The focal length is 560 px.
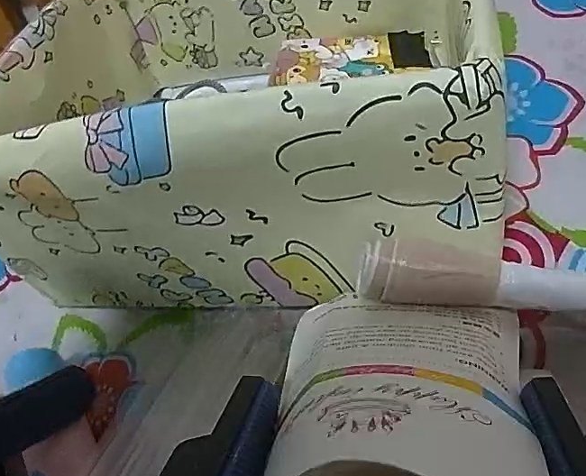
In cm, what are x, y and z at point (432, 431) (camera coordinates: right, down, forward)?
(2.3, 3.3, 8.9)

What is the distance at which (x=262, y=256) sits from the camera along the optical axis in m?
0.178

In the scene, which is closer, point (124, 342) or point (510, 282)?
point (510, 282)

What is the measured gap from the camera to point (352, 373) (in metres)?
0.111

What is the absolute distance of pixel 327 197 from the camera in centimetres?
15.1

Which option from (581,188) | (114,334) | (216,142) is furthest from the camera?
(114,334)

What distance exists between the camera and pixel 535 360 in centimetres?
16.9

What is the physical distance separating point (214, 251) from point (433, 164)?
77 mm

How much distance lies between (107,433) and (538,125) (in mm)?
228

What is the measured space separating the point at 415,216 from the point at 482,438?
0.075 metres

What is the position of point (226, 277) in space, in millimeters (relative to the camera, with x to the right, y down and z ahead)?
(-23, 13, 191)

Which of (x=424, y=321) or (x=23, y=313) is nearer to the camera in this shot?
(x=424, y=321)

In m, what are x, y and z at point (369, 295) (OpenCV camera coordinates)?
(0.021, 0.016, 0.152)

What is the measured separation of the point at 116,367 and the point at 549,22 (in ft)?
0.966

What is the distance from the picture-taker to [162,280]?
0.199 metres

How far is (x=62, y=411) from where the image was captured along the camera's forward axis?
17.1 cm

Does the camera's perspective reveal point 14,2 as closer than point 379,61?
No

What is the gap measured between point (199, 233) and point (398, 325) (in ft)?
0.229

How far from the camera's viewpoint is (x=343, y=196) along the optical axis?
0.490 ft

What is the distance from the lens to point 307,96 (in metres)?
0.126

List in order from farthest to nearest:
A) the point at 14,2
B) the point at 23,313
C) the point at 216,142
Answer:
the point at 14,2, the point at 23,313, the point at 216,142

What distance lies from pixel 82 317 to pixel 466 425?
19.5 cm

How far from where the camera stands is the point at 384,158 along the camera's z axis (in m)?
0.135
